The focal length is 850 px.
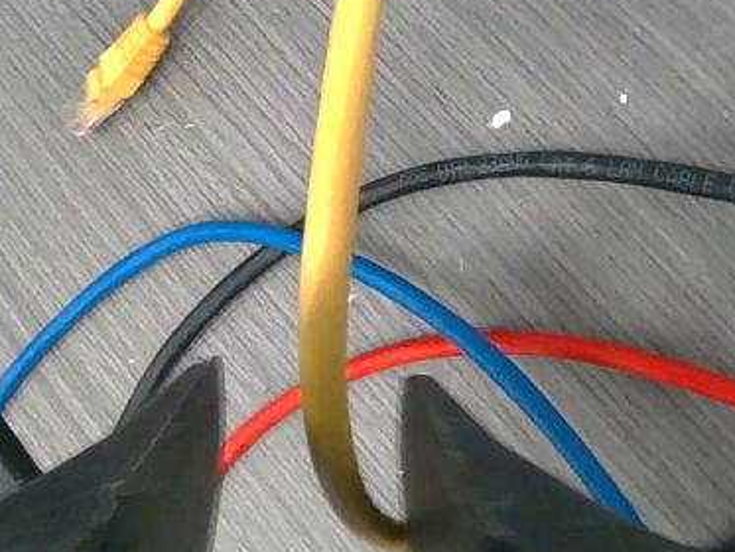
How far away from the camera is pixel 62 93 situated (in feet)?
0.871

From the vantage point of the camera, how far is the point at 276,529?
9.82 inches

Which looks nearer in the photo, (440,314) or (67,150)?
(440,314)

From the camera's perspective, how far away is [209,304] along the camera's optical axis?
0.811 ft

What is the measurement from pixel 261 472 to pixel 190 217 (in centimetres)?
7.8

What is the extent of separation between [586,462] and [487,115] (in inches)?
3.41

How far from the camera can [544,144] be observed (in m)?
0.210

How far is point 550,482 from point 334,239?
0.038 metres

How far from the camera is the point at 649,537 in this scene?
76 mm

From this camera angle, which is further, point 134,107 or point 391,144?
point 134,107

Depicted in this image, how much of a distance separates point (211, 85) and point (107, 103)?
35 mm

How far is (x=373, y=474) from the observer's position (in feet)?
0.773

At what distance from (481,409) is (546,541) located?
0.149m

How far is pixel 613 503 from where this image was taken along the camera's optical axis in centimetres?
19.1

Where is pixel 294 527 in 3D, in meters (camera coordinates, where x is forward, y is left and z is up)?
(0.247, 0.022, -0.073)

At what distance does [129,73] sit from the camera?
246 millimetres

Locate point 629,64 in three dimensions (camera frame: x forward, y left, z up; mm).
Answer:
(201, -60, 49)

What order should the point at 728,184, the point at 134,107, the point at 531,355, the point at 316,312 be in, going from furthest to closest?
the point at 134,107 → the point at 531,355 → the point at 728,184 → the point at 316,312

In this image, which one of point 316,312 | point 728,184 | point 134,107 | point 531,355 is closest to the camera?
point 316,312

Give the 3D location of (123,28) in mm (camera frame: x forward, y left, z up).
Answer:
(254, 74, 75)

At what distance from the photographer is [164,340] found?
25.9 cm

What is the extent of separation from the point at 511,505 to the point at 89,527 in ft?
0.135

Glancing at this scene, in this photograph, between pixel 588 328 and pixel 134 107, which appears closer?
pixel 588 328
